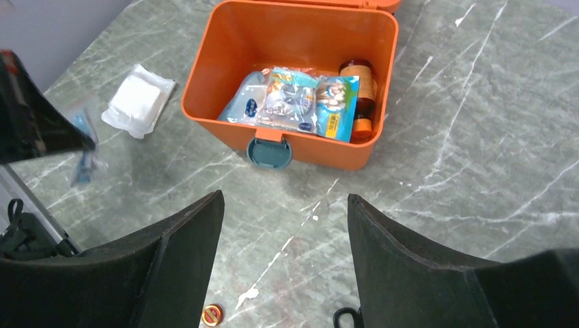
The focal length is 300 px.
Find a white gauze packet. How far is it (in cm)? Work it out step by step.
Position in the image: (137, 102)
Opposite edges: (123, 129), (152, 73)
Size in the image = sqrt((152 - 123)^2 + (129 - 73)^2) = 63 px
Physical size ≈ 10.4 cm
Distance from the camera = focal length * physical size / size in the image = 300 * 10.4 / 63 = 49.5 cm
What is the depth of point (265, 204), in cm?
41.0
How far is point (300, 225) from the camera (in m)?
0.396
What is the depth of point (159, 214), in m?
0.430
